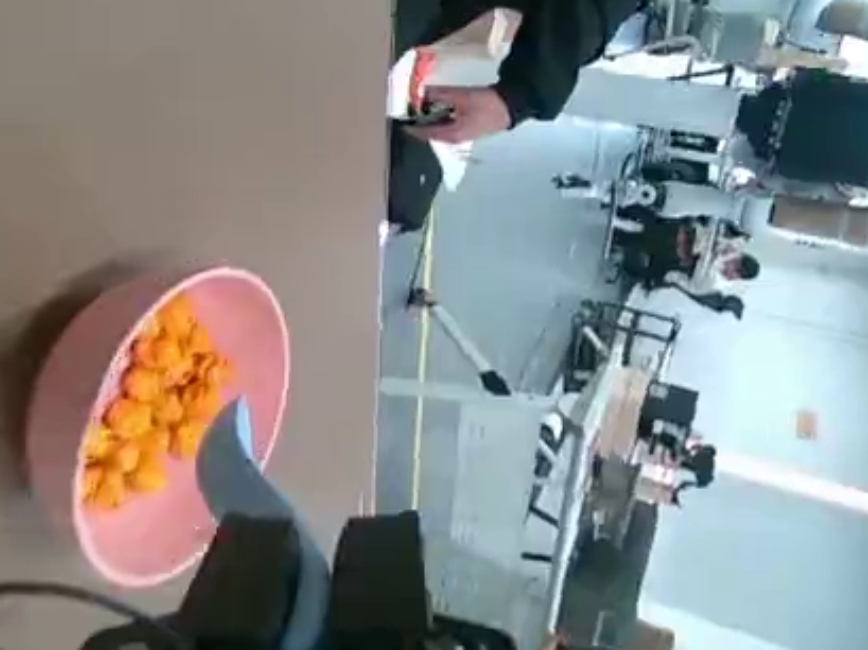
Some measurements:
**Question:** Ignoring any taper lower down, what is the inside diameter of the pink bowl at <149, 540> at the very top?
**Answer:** 5.0 inches

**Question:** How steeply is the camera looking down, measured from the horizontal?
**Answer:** 18 deg

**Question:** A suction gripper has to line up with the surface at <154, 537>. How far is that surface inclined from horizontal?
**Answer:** 73 deg

